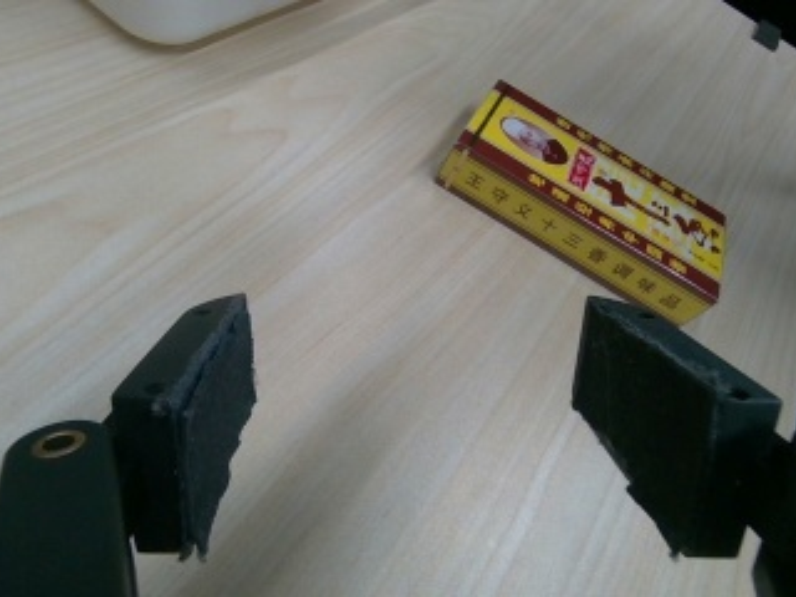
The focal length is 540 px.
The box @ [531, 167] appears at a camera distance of 8in.
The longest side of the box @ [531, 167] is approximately 5in.
